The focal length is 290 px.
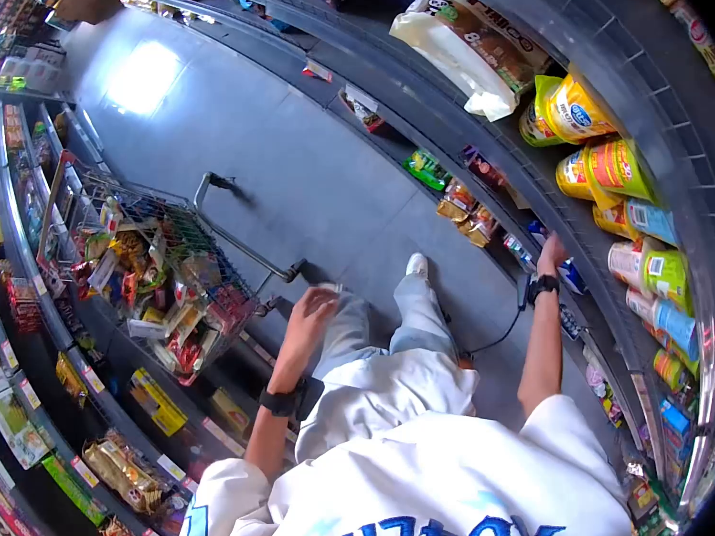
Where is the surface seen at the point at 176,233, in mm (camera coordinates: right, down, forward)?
(-555, -108, 776)

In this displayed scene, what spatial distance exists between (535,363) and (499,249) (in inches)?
29.42

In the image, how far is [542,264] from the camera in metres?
0.492

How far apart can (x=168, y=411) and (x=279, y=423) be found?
78.1cm

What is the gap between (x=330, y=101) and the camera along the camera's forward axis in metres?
1.070

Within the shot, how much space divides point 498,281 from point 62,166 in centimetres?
248.1

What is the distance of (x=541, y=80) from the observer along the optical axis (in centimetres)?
27.4

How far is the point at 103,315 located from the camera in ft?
2.558

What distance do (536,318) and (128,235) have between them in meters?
1.003

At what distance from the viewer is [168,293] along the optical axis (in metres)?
0.710

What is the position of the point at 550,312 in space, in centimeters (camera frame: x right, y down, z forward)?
(33.3, 7.6, 41.9)

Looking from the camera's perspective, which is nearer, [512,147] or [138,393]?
[512,147]

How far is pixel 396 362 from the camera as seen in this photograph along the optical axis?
1.495ft

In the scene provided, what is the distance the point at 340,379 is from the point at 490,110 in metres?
0.494

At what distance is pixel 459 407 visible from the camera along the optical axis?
0.372m

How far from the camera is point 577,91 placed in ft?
0.643

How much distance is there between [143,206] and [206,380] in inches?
26.56

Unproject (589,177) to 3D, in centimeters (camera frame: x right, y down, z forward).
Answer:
(31.9, -11.9, 28.9)

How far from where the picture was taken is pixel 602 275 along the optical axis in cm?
41.0
